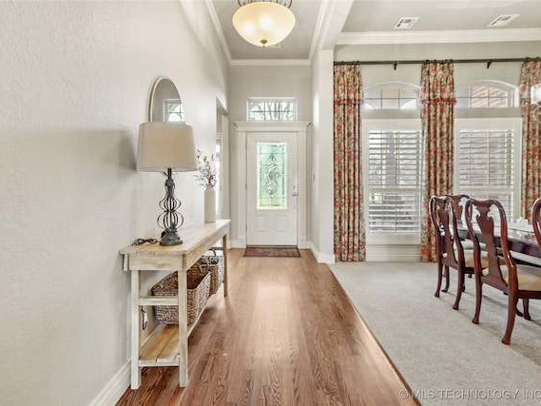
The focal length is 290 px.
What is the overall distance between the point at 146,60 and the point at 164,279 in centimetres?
150

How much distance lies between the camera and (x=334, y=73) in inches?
175

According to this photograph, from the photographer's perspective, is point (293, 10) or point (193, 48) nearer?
point (193, 48)

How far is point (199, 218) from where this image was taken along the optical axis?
320cm

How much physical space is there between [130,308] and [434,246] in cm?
427

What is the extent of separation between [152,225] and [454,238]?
2.58 meters

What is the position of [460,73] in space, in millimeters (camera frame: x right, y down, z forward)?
(2905, -1977, 4503)

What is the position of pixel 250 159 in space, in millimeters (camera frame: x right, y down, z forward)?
(-366, -798, 5350)

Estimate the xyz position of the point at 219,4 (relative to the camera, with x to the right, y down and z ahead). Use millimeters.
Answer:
(-630, -2436, 3596)

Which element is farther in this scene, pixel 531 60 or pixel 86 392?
pixel 531 60

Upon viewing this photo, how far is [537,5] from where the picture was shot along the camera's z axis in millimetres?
3832

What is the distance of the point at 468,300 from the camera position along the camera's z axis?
289 centimetres

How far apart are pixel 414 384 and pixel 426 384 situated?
70 millimetres

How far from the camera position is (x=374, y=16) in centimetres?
400

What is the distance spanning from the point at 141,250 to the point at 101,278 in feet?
0.74

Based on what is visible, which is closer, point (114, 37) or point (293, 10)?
point (114, 37)

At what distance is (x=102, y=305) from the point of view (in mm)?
1409

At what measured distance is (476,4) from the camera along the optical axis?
12.4 ft

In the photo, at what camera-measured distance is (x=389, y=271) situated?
397 centimetres

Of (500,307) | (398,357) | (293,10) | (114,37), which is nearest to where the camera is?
(114,37)

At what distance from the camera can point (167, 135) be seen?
158 cm

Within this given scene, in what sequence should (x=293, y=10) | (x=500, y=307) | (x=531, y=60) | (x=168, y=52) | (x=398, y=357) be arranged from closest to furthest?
(x=398, y=357) < (x=168, y=52) < (x=500, y=307) < (x=293, y=10) < (x=531, y=60)

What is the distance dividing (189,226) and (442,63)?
4.44 m
